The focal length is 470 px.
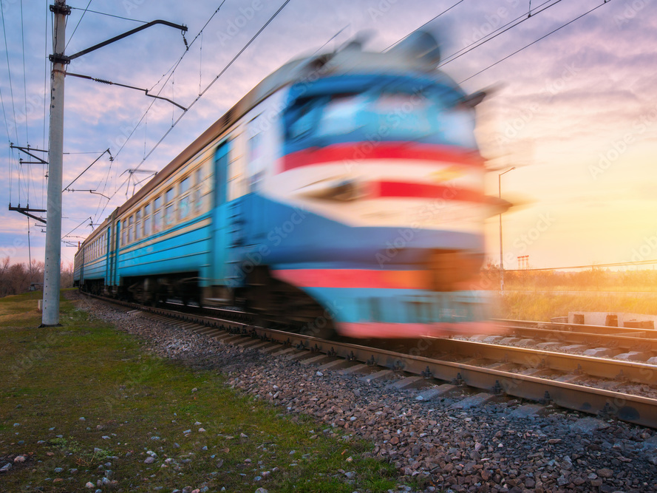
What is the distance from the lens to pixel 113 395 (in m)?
4.70

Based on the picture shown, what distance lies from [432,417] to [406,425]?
257mm

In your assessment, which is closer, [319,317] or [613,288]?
[319,317]

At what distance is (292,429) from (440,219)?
262cm

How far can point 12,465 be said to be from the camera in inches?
116

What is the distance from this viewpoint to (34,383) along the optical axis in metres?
5.17

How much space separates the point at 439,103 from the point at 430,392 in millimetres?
3101

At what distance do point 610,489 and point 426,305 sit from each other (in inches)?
99.0

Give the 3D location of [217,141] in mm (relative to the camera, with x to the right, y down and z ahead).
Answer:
(-1802, -1709, 7599)

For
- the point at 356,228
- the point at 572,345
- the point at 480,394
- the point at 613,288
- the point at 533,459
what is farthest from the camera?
the point at 613,288

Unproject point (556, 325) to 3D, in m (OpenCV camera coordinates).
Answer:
(4.08, 1.41, 8.26)

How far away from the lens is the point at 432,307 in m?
4.83

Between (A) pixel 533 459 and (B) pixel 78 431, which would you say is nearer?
(A) pixel 533 459

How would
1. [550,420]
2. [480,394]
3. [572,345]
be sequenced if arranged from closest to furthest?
[550,420] → [480,394] → [572,345]

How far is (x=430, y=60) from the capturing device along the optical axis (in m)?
5.41

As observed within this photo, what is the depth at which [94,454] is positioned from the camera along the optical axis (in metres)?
3.13

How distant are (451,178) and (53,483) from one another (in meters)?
4.32

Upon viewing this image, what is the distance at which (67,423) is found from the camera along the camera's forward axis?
12.5 feet

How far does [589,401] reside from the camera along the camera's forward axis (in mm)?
3458

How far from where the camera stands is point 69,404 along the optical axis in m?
4.34

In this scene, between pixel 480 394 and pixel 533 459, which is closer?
pixel 533 459

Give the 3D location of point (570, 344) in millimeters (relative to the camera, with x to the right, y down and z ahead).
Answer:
(3313, 1346, 6334)

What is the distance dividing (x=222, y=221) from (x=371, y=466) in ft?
15.9
